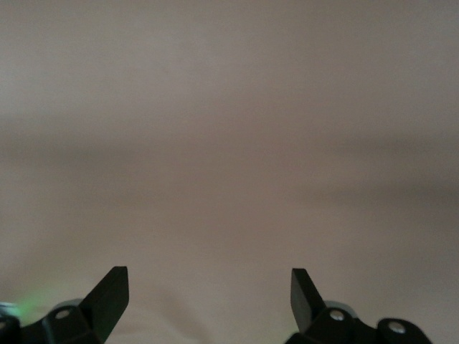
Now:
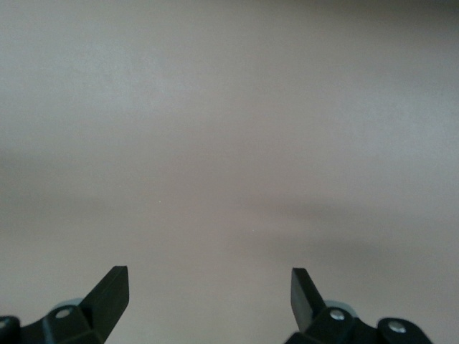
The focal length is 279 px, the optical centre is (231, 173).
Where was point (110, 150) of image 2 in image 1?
[179, 138]
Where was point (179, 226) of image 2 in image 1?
[256, 199]
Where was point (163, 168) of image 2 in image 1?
[230, 146]
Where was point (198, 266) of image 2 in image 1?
[280, 234]
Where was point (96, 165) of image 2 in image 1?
[170, 154]
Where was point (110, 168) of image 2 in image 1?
[183, 154]
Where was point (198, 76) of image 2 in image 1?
[248, 45]
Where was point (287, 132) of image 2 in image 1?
[355, 84]
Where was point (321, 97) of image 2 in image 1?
[391, 34]
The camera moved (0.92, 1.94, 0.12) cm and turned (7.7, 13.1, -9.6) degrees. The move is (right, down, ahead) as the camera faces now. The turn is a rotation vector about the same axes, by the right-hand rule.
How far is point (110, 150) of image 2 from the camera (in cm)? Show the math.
In image 1: (179, 138)
Lens distortion: small
With the camera's turn undone = (179, 138) rotated by (-7.7, -13.1, 9.6) degrees = (114, 160)
Disparity in y = 160 − 150 = 10 px
Pixels from centre = 160 − 173 = -13 px
Depth = (focal length × move down − pixels from centre × move ahead) / disparity = (279 × 1.94 − (-13) × 0.12) / 10 = (541.26 − (-1.56)) / 10 = 542.82 / 10 = 54.3 cm
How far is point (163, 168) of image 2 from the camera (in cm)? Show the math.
In image 1: (230, 146)
Lens distortion: small
With the camera's turn undone = (230, 146) rotated by (-7.7, -13.1, 9.6) degrees = (167, 178)
Disparity in y = 178 − 168 = 10 px
Pixels from centre = 178 − 173 = 5 px
Depth = (focal length × move down − pixels from centre × move ahead) / disparity = (279 × 1.94 − 5 × 0.12) / 10 = (541.26 − 0.6) / 10 = 540.66 / 10 = 54.1 cm
